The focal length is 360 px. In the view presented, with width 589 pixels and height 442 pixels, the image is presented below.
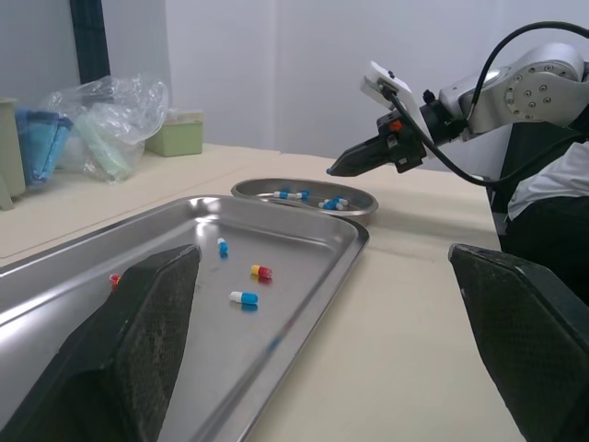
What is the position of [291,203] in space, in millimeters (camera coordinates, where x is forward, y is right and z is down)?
(443, -8, -21)

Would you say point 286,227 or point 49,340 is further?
point 286,227

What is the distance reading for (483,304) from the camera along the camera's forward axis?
8.2cm

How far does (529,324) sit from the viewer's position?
6.7 centimetres

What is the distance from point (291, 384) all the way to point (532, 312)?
0.146 m

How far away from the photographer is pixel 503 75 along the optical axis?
0.343 m

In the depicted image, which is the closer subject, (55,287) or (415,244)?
(55,287)

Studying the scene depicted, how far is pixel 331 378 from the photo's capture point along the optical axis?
7.60 inches

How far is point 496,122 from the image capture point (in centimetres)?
35.8

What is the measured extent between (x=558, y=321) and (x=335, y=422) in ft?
0.441

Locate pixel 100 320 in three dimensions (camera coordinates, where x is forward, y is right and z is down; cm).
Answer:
(6.2, -3.4, 1.7)

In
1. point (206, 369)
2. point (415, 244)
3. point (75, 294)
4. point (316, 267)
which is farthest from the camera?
point (415, 244)

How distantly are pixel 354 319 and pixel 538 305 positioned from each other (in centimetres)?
18.4

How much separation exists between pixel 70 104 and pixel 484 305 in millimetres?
705

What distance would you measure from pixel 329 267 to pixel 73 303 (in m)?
0.189

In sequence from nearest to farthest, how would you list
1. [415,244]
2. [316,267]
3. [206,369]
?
[206,369] → [316,267] → [415,244]

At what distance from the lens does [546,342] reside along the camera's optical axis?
0.063m

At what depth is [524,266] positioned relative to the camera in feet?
0.237

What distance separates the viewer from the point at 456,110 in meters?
0.361

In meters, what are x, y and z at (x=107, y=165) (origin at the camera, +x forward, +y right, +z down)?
(0.541, -0.285, -0.082)

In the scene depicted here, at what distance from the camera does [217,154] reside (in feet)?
2.478

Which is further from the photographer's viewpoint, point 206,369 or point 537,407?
point 206,369

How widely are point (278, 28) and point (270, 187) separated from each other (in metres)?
0.843
